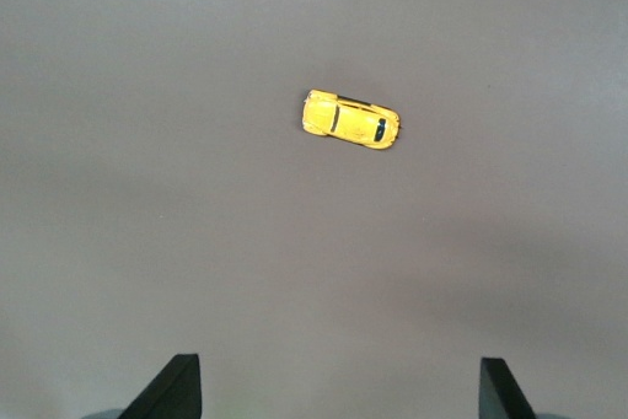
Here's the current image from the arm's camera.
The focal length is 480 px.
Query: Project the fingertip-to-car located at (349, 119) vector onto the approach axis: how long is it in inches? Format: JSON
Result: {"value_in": 14.1}
